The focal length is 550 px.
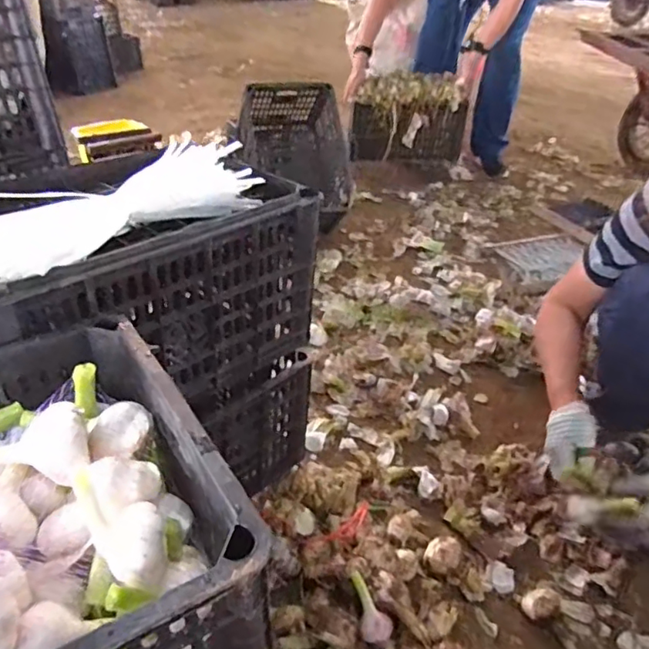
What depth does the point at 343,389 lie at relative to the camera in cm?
122.1

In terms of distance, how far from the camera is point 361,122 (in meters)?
1.985

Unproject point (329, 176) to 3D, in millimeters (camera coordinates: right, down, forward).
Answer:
(10, -495, 1916)

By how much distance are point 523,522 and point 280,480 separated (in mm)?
429

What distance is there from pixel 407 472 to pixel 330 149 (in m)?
1.201

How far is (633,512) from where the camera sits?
0.784m

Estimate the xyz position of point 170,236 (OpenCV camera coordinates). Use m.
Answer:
(-0.160, -0.090, 0.560)

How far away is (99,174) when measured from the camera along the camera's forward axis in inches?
29.06

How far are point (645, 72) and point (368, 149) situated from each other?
92.1 cm

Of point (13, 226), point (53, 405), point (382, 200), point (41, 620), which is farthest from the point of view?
point (382, 200)

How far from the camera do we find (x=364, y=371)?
1.258 m

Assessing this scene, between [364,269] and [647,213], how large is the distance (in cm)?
89.4

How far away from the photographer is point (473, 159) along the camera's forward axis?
2280 millimetres

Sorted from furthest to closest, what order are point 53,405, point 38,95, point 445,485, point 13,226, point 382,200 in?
point 382,200 → point 445,485 → point 38,95 → point 13,226 → point 53,405

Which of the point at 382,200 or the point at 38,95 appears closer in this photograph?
the point at 38,95

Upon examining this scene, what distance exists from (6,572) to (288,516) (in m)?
0.567

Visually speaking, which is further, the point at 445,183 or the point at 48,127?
the point at 445,183

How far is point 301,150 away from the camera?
1905mm

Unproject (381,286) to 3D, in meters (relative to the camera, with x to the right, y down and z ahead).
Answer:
(0.150, -0.099, 1.512)

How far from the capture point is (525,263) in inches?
53.55

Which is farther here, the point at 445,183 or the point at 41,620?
the point at 445,183

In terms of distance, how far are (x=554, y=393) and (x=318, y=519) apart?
43.3cm

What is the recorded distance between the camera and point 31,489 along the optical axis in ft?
1.291
